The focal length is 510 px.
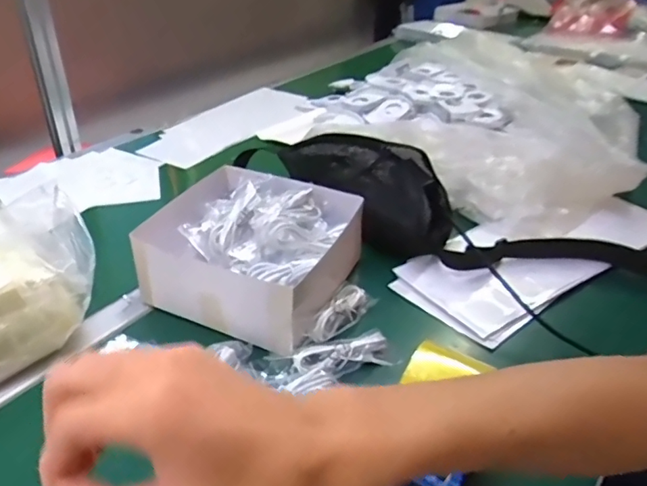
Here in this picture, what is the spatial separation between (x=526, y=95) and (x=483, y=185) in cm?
32.3

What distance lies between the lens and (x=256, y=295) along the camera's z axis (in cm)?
50.0

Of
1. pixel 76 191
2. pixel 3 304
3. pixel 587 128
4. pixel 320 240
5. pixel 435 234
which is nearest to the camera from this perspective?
pixel 3 304

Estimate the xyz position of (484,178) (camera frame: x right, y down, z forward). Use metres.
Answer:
(0.223, -0.090, 0.763)

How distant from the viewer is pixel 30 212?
1.654ft

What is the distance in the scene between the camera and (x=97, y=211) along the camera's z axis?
0.77 metres

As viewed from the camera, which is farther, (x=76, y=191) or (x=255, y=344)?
(x=76, y=191)

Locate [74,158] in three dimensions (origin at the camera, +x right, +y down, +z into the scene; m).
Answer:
(-0.460, -0.156, 0.900)

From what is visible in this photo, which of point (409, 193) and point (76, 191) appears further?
point (76, 191)

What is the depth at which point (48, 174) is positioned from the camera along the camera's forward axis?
0.84m

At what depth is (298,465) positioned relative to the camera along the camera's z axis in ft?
0.71

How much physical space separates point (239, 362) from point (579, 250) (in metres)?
0.45

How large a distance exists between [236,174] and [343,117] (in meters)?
0.33

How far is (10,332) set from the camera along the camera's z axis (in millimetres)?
452

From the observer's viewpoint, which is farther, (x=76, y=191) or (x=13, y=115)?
(x=13, y=115)

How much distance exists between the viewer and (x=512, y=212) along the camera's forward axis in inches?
29.01

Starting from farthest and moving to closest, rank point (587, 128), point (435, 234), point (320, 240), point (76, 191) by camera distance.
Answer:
point (587, 128) > point (76, 191) > point (435, 234) > point (320, 240)

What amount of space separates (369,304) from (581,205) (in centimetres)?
39.1

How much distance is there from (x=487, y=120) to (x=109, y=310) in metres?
0.69

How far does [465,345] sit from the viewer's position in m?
0.56

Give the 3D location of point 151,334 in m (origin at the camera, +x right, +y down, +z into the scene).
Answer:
(-0.212, 0.113, 0.609)

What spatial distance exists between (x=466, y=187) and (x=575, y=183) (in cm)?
15.1

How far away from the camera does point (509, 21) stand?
2177 millimetres
